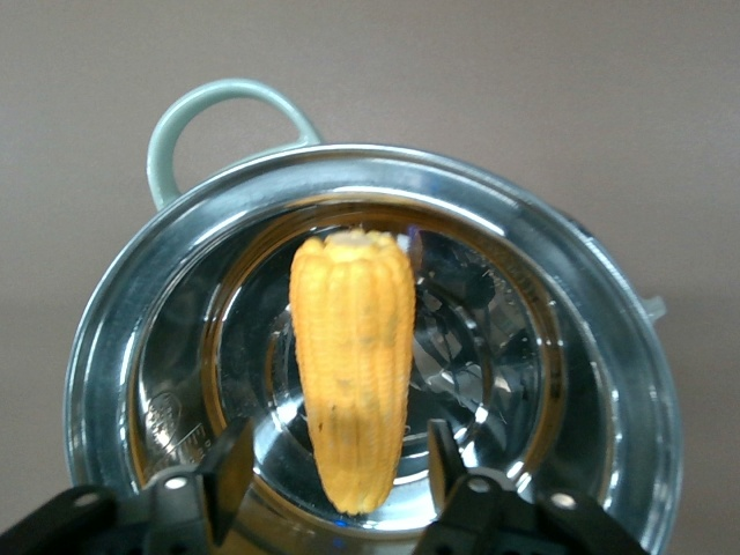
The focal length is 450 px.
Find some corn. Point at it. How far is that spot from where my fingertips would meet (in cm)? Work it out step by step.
Where the fingertips would meet: at (343, 442), depth ≈ 16.4 cm
Corn: at (353, 297), depth ≈ 17.1 cm
Ahead = object depth - fingertip depth = 17.1 - 16.4 = 0.7 cm
Right of the fingertips ≈ 0.3 cm
Down from the fingertips ≈ -5.3 cm
Straight-line distance = √(ahead² + right² + down²) = √(0.7² + 0.3² + (-5.3)²) = 5.4 cm
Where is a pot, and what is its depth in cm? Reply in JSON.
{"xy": [540, 359], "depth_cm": 19.9}
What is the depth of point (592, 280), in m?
0.163
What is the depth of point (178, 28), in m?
0.287
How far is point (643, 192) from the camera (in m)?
0.269
